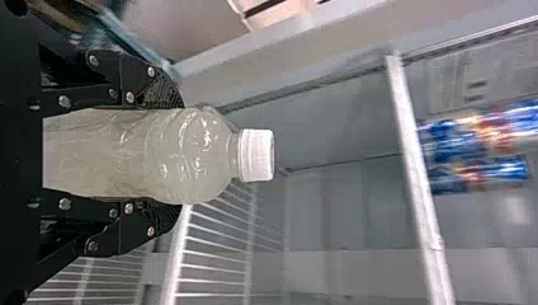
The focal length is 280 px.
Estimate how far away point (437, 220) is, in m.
0.535
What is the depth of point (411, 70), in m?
0.368
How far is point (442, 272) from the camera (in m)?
0.213
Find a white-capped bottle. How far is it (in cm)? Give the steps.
Pixel: (127, 155)
Endpoints: (157, 110), (160, 201)
Span in pixels = √((160 - 157)² + (201 - 110)²) = 91 px
True span ≈ 4.9 cm
Distance = focal length × true span / span in pixels = 280 × 4.9 / 91 = 15.1 cm
